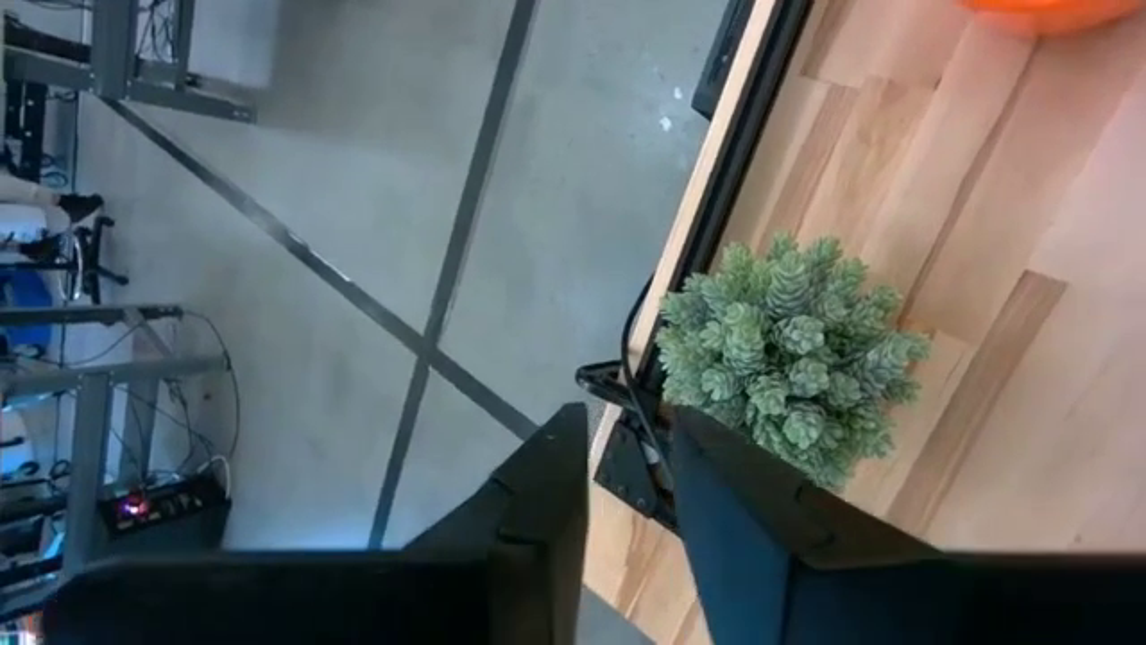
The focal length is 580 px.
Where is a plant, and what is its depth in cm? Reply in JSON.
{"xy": [785, 352], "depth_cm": 30.4}
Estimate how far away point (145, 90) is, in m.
2.23
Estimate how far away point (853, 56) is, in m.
0.39
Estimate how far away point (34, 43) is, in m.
2.38
